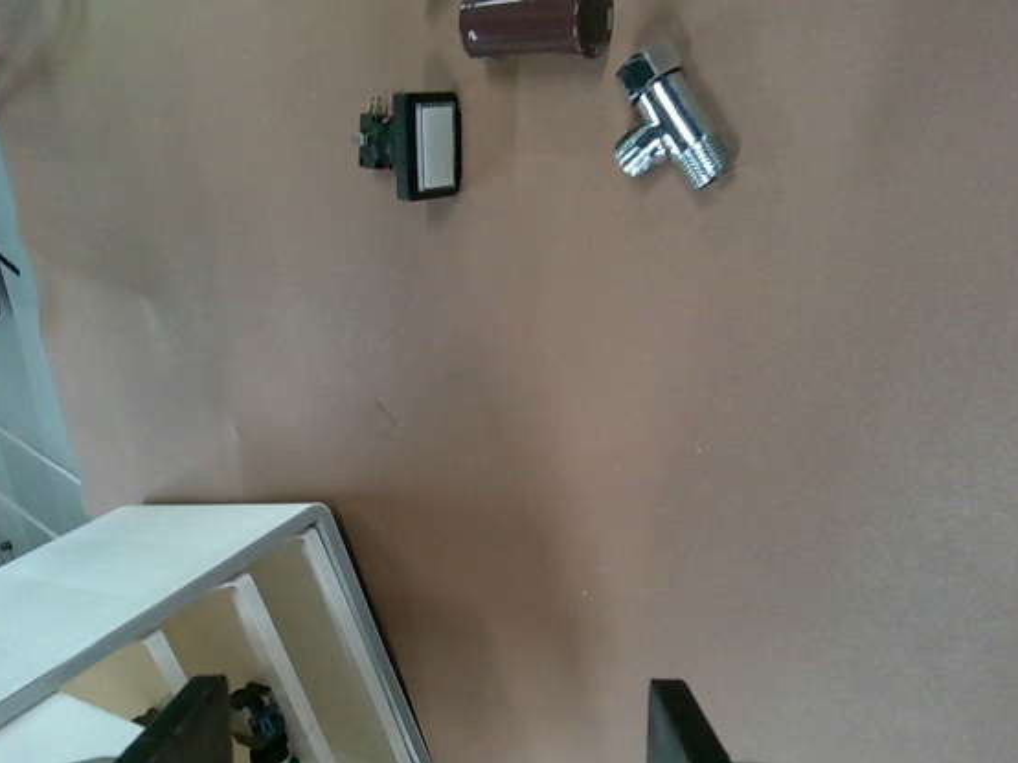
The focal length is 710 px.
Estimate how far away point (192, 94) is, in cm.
47.7
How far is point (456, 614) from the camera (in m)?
0.518
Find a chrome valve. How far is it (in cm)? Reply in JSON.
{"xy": [669, 122], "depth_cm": 28.4}
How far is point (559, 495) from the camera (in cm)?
41.6
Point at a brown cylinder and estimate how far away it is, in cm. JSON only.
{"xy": [533, 28], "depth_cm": 29.5}
